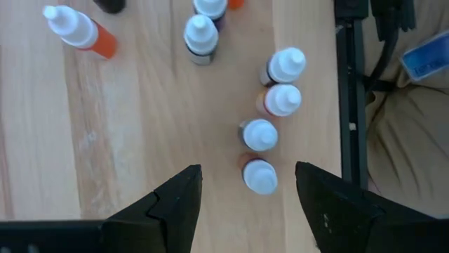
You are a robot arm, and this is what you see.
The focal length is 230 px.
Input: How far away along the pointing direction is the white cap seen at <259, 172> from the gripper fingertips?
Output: 0.007 meters
